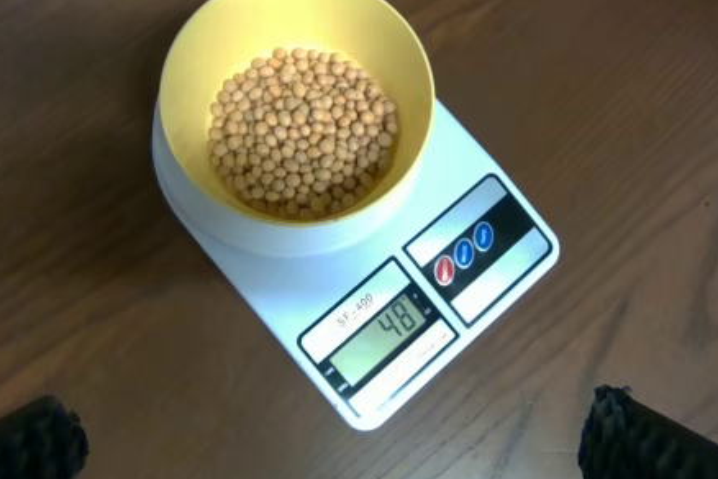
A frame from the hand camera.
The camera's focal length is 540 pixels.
Q1. Between the bowl seen at [297, 10] and the scale seen at [282, 299], which lies closer to the gripper fingers?
A1. The scale

